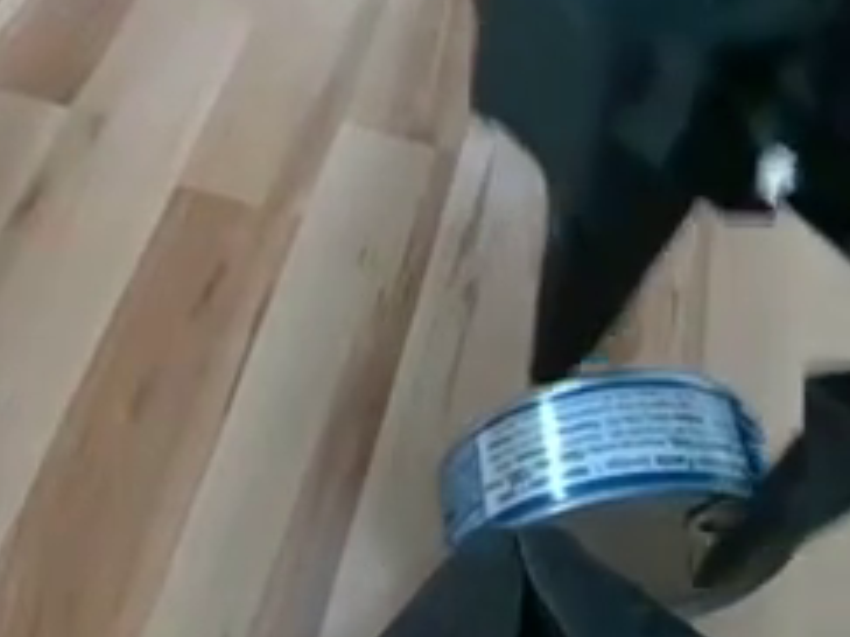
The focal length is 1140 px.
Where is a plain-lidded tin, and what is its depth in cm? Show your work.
Location: (617, 460)
Endpoints: (475, 431), (737, 504)
Size in pixels = √((737 − 475)² + (504 − 431)²) = 272 px
Physical size ≈ 6.2 cm
Depth = focal length × physical size / size in pixels = 1140 × 6.2 / 272 = 26.0 cm
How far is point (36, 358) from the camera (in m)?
0.335
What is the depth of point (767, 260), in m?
0.403
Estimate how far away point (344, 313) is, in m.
0.361
